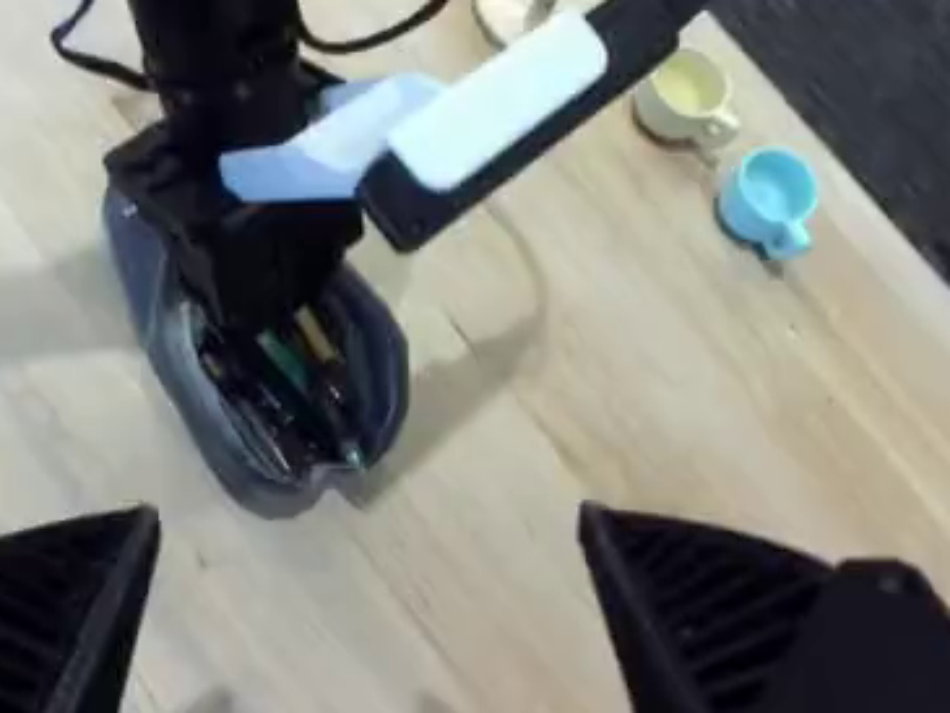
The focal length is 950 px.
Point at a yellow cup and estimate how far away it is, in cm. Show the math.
Pixel: (691, 94)
Endpoints: (656, 139), (724, 71)
Size in the image = √((724 − 656)² + (139 − 71)²) = 96 px
Real size ≈ 6.2 cm
Distance from the camera = focal length × real size / size in the image = 950 × 6.2 / 96 = 61.4 cm
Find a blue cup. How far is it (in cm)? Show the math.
Pixel: (771, 191)
Endpoints: (766, 147), (766, 258)
Size in the image = 258 − 147 = 111 px
Real size ≈ 7.2 cm
Distance from the camera = focal length × real size / size in the image = 950 × 7.2 / 111 = 61.6 cm
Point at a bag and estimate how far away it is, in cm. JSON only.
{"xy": [269, 417], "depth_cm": 52.3}
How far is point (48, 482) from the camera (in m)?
0.53
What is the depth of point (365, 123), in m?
0.31
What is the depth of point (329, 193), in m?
0.31
